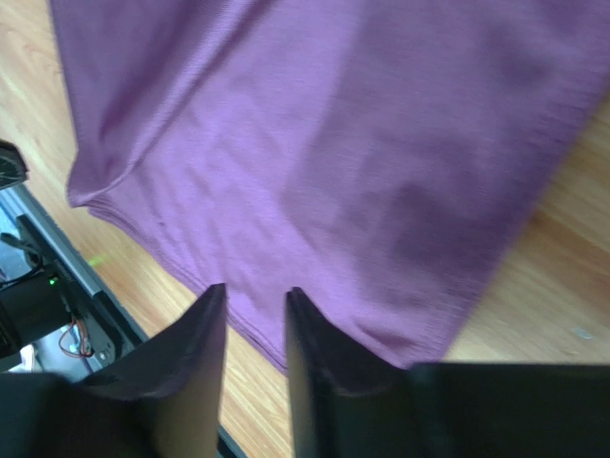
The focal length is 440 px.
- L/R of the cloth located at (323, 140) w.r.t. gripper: right
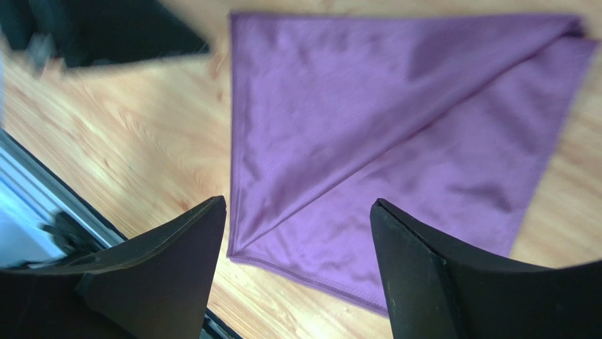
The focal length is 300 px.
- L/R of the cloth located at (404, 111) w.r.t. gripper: right
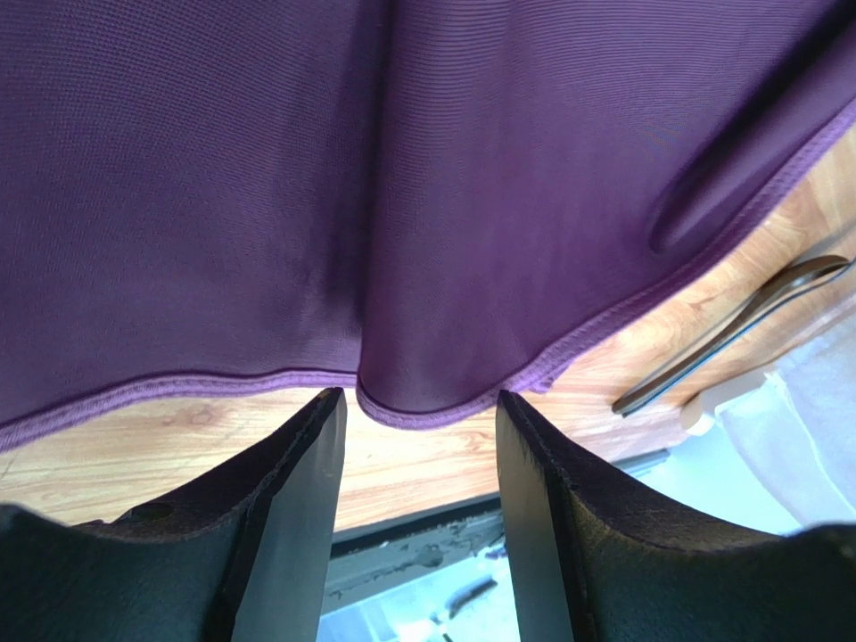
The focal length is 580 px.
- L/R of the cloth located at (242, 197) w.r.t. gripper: left
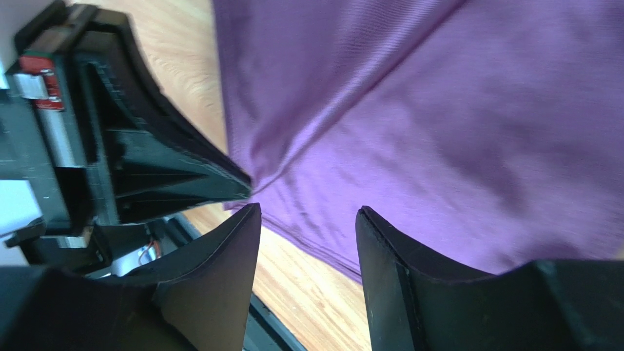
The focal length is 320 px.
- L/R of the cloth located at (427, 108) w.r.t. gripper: right
